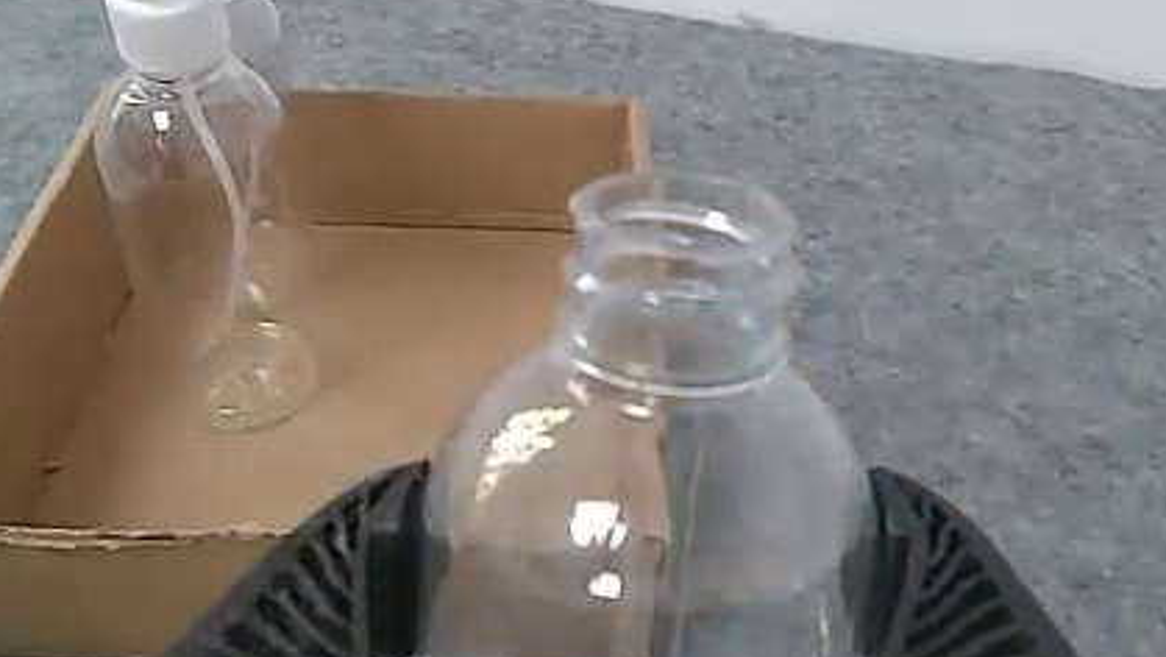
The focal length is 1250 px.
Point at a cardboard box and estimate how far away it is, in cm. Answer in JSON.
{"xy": [62, 508], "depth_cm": 30.5}
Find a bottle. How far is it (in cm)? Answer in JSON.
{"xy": [193, 123], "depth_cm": 27.7}
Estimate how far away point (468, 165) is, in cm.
38.2
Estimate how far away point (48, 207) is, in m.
0.310
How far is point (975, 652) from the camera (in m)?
0.100
